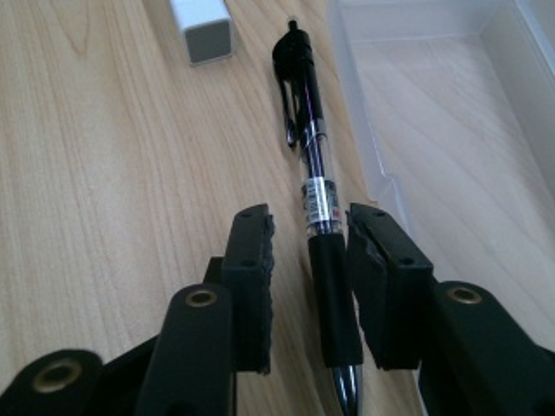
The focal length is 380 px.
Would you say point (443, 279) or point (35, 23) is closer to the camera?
point (443, 279)

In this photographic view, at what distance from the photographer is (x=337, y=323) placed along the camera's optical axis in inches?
3.51

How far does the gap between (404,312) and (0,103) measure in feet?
0.52

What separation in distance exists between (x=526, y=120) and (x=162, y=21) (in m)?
0.16

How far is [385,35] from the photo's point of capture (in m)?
0.16

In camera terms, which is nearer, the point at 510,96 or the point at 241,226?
the point at 241,226

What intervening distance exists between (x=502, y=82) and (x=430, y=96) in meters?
0.03

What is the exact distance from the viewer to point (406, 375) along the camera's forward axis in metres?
0.11

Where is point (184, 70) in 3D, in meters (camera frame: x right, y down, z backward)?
(-0.037, -0.056, -0.152)

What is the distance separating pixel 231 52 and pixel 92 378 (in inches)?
5.27

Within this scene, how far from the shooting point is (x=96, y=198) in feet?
0.42

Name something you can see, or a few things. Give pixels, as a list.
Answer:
- black clear-barrelled click pen (313, 182)

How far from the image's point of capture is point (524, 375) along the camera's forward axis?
51mm

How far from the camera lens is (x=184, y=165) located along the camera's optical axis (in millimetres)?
136

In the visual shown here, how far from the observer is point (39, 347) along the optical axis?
4.36 inches

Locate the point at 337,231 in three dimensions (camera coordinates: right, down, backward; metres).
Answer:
(0.016, 0.006, -0.098)

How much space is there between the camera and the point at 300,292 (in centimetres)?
11.7
